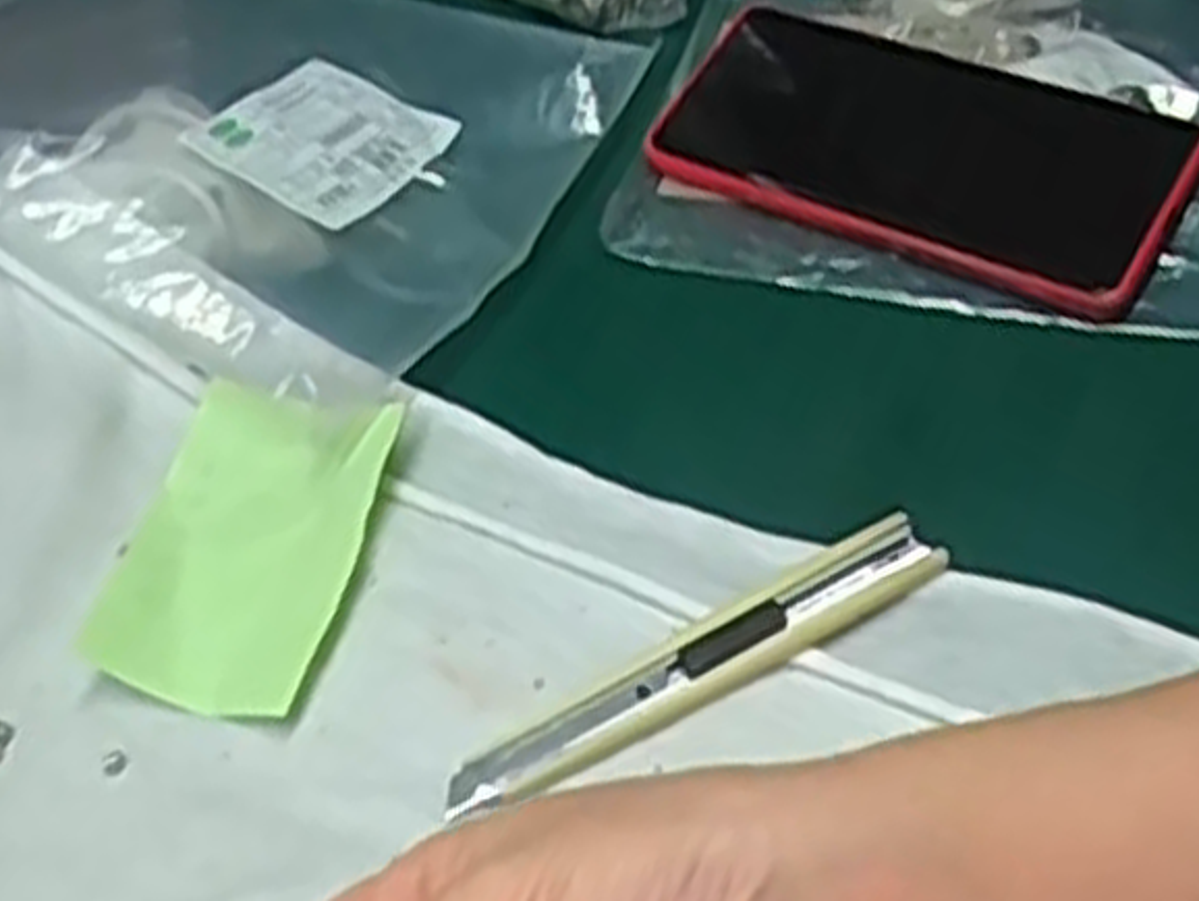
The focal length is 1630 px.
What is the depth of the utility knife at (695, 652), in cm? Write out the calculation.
Opposite edges: (444, 812), (929, 542)
Physical span parallel to the image plane ≈ 13.6 cm
Apparent span = sqrt((929 - 444)^2 + (812 - 542)^2) = 555 px
Distance from the camera = focal length * physical span / apparent span = 1630 * 13.6 / 555 = 39.9 cm
